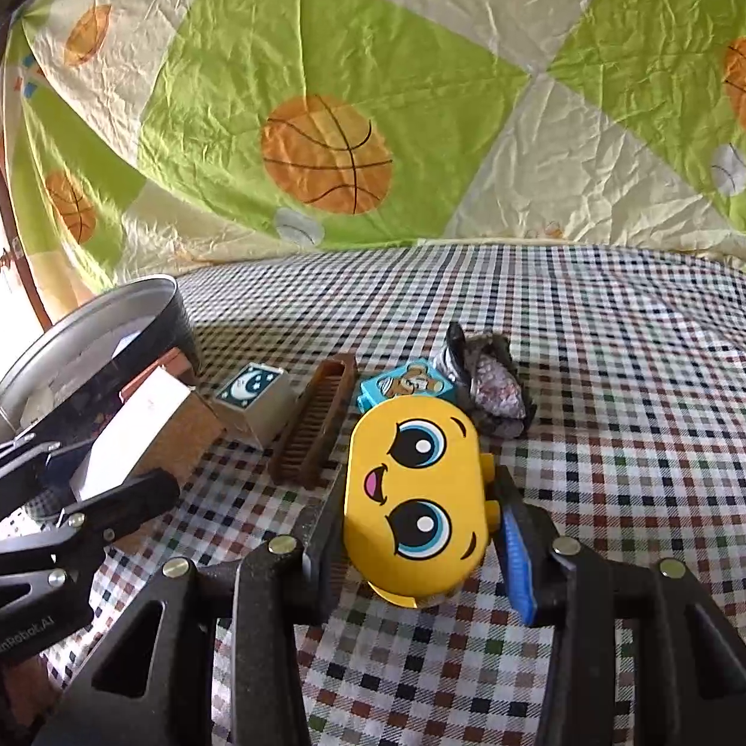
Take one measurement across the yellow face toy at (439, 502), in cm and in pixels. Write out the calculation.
Real span ≈ 4.1 cm
Opposite edges: (345, 498), (496, 505)
Apparent span = √((496 − 345)² + (505 − 498)²) = 151 px
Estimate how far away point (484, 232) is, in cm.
41.1
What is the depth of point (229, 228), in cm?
43.5
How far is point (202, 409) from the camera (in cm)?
13.1
